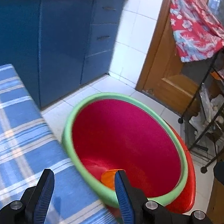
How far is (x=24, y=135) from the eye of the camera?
0.697 ft

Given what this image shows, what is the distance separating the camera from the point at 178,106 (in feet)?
4.324

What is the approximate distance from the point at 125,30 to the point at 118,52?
21.0cm

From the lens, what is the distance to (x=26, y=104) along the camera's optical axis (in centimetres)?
26.0

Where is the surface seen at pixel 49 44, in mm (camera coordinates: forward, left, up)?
(759, 307, 358)

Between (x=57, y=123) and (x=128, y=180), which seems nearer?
(x=128, y=180)

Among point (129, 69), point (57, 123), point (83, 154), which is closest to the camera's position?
point (83, 154)

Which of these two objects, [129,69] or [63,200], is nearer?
[63,200]

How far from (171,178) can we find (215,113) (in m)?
0.854

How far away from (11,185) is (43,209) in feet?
0.378

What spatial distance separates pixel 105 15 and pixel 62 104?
706 millimetres

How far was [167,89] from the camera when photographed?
1.311 metres

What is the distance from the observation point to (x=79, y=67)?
43.28 inches

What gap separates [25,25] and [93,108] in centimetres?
54.1

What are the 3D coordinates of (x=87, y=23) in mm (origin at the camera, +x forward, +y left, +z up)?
(915, 131, 556)

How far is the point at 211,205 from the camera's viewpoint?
0.754 metres

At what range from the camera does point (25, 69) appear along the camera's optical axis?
0.705m

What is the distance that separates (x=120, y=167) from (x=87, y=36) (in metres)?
0.850

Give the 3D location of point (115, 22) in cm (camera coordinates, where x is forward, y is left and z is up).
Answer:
(115.9, -5.0, 70.9)

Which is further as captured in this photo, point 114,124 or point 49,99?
point 49,99

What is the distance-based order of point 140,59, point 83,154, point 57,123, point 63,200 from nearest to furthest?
point 63,200 → point 83,154 → point 57,123 → point 140,59

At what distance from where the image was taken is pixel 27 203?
2.65 inches

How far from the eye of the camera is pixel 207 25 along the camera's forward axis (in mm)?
843
